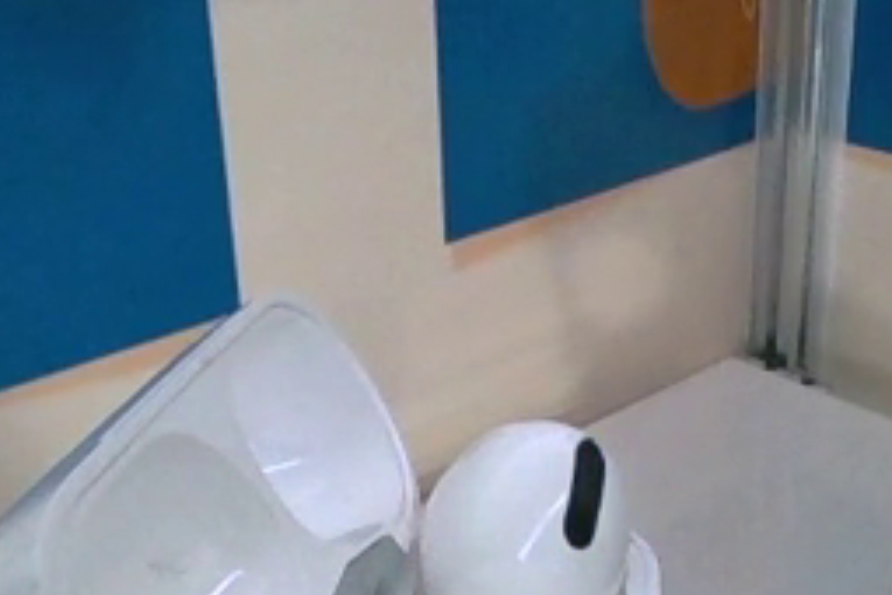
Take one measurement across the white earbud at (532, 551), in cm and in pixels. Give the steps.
Actual span ≈ 1.4 cm
Edge pixels: (421, 551), (627, 551)
Span in pixels = 627 - 421 = 206 px
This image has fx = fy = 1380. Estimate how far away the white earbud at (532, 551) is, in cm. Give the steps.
Distance = focal length × actual span / span in pixels = 1380 × 1.4 / 206 = 9.4 cm
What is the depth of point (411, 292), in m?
0.721
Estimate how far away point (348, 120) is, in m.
0.664
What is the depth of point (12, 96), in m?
0.554
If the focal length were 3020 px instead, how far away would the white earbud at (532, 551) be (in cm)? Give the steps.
Distance = focal length × actual span / span in pixels = 3020 × 1.4 / 206 = 20.5 cm
